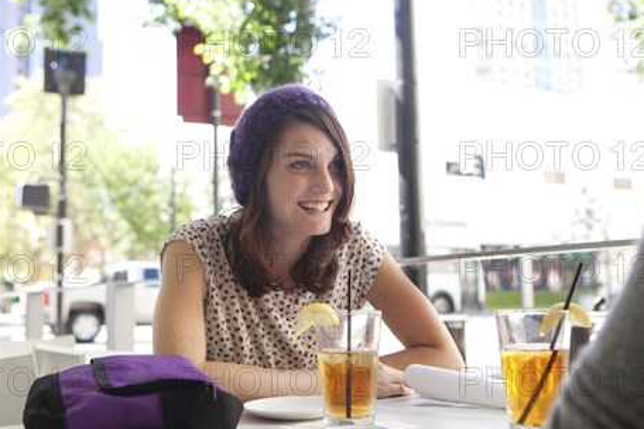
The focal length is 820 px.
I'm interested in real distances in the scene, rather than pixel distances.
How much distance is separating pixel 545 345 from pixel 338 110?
139 cm

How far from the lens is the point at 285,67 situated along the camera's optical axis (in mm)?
5216

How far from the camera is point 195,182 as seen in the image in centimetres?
2466

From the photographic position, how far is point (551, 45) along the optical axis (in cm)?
480

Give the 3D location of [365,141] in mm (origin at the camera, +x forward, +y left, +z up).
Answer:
(4010, -210, 354)

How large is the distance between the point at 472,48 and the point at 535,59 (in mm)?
705

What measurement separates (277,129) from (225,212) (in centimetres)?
31

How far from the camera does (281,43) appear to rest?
17.1ft

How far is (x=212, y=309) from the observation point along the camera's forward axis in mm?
2196

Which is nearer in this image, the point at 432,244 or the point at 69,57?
the point at 432,244

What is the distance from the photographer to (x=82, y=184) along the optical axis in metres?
26.5

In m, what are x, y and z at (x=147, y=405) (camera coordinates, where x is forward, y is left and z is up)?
(1.09, 0.23, -0.25)

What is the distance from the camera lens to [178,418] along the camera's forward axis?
1.09m

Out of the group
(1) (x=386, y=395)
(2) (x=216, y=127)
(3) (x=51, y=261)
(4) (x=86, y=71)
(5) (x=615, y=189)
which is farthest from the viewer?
(3) (x=51, y=261)

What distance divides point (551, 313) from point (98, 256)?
30.4 m

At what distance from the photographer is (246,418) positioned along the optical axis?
1404mm

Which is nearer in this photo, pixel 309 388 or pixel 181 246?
pixel 309 388

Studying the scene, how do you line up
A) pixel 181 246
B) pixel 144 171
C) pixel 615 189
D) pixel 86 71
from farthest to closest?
pixel 144 171 → pixel 86 71 → pixel 615 189 → pixel 181 246

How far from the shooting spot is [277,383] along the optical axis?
71.8 inches

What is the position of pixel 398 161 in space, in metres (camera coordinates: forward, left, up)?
(4.00, -0.37, 0.26)

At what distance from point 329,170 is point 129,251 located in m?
26.9

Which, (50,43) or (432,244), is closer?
(432,244)

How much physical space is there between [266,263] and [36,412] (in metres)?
1.18
